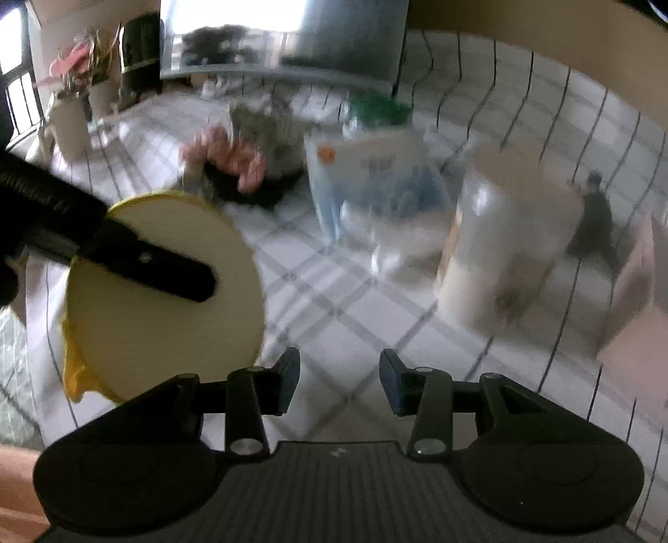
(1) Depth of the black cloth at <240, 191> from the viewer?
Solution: 268 mm.
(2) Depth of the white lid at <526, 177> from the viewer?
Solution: 149 mm.
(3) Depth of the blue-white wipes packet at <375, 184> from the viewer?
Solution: 254 mm.
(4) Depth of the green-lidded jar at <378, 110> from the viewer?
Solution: 273 mm.
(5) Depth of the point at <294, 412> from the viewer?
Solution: 162 mm.
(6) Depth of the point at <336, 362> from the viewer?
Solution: 183 mm.
